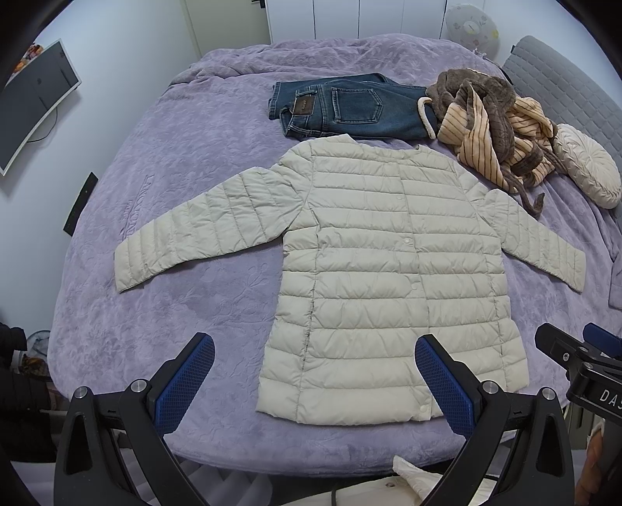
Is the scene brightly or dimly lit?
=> The scene is brightly and fairly evenly lit.
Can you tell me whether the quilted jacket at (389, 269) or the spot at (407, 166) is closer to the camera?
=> the quilted jacket at (389, 269)
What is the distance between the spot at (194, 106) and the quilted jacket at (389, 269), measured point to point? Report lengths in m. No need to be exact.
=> Close to 0.85 m.
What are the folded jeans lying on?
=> The folded jeans are lying on the bed.
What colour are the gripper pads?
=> Dark blue
